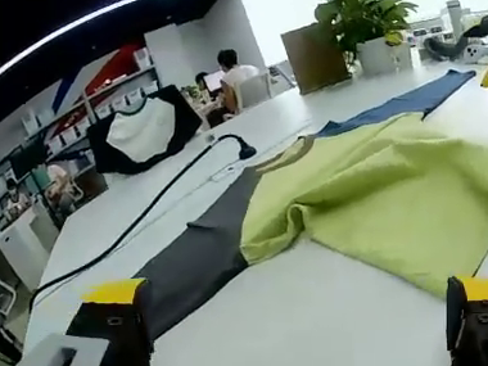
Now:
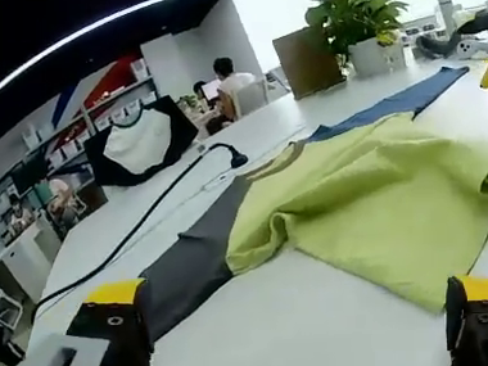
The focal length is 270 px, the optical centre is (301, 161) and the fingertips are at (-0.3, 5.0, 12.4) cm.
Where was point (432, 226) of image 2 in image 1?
[445, 222]
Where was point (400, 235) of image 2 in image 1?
[414, 229]
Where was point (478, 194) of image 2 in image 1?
out of view
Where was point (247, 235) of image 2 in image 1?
[262, 226]
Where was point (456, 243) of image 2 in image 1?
[467, 239]
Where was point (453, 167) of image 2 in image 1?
[466, 166]
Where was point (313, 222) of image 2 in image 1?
[328, 215]
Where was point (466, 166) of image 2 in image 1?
[479, 166]
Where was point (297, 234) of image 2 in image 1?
[313, 225]
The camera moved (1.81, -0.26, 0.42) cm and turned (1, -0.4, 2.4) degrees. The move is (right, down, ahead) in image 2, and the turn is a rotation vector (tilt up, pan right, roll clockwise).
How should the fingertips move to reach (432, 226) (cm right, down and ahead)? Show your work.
Same point in image 1: (445, 222)
Lens distortion: too large to triangulate
Depth ≈ 18.0 cm
Right of the camera ≈ 9.7 cm
Down from the camera ≈ 4.8 cm
Offset = (right, down, depth) − fingertips = (9.7, 4.8, 18.0) − (-0.3, 5.0, 12.4) = (10.0, -0.2, 5.6) cm
Is that point where the fingertips would close? no
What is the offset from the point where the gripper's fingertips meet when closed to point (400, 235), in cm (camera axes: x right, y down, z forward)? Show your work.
Same point in image 1: (414, 229)
Lens distortion: too large to triangulate
Depth ≈ 18.7 cm
Right of the camera ≈ 7.3 cm
Down from the camera ≈ 5.5 cm
Offset = (right, down, depth) − fingertips = (7.3, 5.5, 18.7) − (-0.3, 5.0, 12.4) = (7.6, 0.5, 6.3) cm
Is that point where the fingertips would close? no
